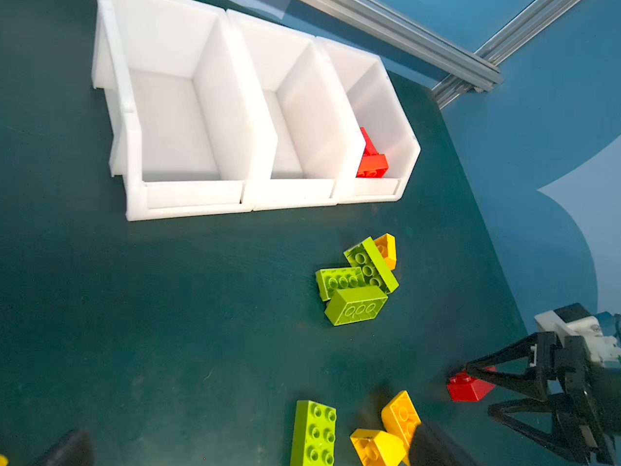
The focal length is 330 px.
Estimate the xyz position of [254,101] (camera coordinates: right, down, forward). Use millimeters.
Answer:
(-52, -110, 288)

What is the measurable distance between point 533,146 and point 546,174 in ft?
0.18

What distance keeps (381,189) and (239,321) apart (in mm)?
252

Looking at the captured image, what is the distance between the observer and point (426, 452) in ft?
0.30

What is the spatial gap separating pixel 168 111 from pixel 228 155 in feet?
0.25

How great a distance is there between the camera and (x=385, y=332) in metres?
0.41

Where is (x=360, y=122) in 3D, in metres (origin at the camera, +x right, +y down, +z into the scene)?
(0.065, -0.147, 0.493)

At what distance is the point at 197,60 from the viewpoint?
33.5 centimetres

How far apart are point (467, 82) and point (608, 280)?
0.41 m

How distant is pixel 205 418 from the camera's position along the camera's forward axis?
246mm

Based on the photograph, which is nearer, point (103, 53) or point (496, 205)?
point (103, 53)

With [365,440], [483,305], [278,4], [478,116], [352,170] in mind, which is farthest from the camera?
[478,116]

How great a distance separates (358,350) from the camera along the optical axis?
37.0 centimetres

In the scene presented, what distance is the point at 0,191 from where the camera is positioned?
0.663ft

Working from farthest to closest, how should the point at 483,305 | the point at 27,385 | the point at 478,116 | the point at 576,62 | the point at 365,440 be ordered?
the point at 478,116
the point at 576,62
the point at 483,305
the point at 365,440
the point at 27,385

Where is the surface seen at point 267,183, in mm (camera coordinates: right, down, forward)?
(-44, -44, 309)

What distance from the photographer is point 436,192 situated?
59.0 centimetres

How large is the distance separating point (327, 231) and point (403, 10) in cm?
42.1

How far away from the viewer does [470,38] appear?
2.361ft

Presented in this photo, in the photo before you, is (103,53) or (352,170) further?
(352,170)

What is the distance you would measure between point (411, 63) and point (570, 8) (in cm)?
26.0

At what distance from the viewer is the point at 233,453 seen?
0.827 feet

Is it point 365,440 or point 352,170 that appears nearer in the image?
point 365,440
